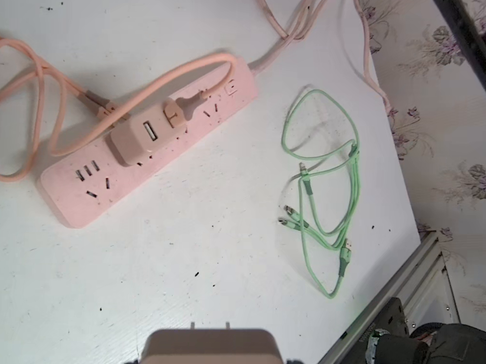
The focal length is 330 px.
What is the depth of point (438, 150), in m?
0.613
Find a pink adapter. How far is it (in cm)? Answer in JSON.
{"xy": [142, 137], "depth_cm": 20.8}
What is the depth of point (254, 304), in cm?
34.3
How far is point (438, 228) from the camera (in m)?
0.652
